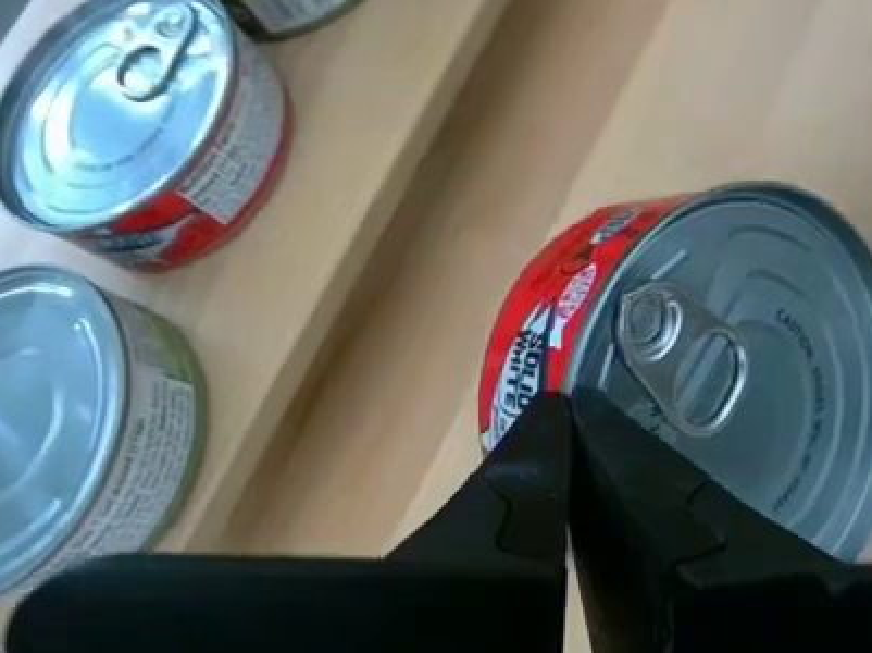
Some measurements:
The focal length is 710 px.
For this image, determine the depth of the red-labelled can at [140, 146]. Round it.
0.19 m.
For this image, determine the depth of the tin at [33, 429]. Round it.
0.17 m.
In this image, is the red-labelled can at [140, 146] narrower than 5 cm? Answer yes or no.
No.
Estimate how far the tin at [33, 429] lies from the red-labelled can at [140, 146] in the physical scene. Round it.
0.08 m.
